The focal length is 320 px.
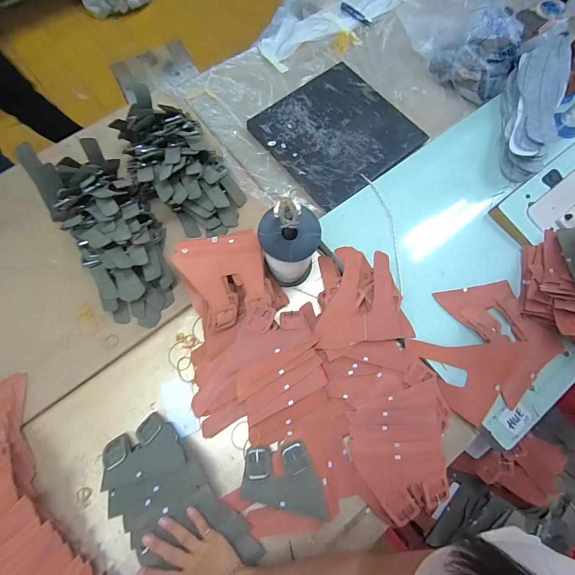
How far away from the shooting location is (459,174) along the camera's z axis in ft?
2.333

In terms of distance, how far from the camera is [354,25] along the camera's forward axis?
2.859ft

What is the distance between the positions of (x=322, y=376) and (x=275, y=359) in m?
0.091

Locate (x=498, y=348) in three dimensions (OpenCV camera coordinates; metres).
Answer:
(0.378, 0.109, 0.578)

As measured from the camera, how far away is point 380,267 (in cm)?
56.4

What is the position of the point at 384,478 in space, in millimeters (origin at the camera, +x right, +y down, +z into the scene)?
(160, 316, 534)

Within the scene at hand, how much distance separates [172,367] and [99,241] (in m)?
0.267

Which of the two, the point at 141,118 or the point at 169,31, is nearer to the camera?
the point at 141,118

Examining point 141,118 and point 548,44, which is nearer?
point 141,118

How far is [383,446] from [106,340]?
54.3 cm

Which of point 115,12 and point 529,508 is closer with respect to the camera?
point 529,508

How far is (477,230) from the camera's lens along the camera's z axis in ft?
2.198

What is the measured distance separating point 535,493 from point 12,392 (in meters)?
1.030

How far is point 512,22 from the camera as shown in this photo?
0.747m

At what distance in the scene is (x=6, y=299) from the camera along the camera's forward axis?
2.106 ft

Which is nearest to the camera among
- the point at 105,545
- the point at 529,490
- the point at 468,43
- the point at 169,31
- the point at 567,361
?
the point at 105,545

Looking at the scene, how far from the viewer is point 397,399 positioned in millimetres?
567

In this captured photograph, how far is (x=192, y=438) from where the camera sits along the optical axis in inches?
22.57

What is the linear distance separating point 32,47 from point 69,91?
0.402 metres

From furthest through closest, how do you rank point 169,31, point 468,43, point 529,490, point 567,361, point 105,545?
point 169,31 → point 468,43 → point 529,490 → point 567,361 → point 105,545

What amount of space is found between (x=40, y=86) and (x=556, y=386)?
2409 mm

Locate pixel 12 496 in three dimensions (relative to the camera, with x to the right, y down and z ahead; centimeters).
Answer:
(-41.6, 31.6, 48.8)

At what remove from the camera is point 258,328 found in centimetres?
57.0
